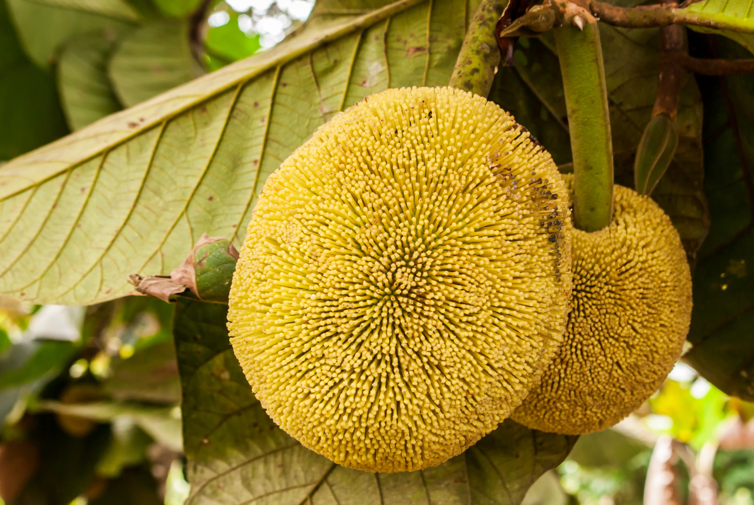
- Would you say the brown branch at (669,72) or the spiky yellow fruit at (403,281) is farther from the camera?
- The brown branch is farther.
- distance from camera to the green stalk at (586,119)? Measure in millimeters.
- The camera is 236 mm from the green stalk at (586,119).
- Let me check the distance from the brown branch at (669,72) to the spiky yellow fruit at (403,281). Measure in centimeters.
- Roughly 13.9 cm.
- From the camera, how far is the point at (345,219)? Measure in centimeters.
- Roughly 21.1 cm.
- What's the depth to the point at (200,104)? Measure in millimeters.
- About 302 mm.
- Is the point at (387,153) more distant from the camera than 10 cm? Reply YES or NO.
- YES
